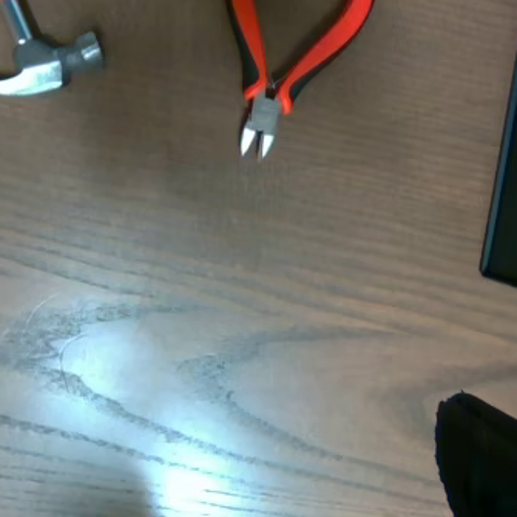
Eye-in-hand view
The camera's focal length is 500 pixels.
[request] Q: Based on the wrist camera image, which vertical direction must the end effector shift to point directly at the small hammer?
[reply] up
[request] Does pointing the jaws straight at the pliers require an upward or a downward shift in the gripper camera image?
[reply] up
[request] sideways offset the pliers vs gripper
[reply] right 0.035 m
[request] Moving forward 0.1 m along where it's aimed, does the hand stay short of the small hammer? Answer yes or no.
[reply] yes
